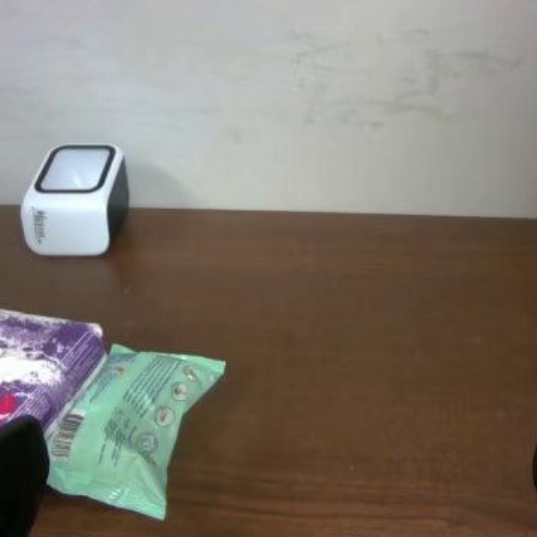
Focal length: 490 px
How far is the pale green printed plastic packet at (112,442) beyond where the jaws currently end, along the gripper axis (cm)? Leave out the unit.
12.2
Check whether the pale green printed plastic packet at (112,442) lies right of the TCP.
Nope
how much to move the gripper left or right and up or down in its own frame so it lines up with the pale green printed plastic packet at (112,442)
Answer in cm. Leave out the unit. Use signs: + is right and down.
[-9.2, 12.0]
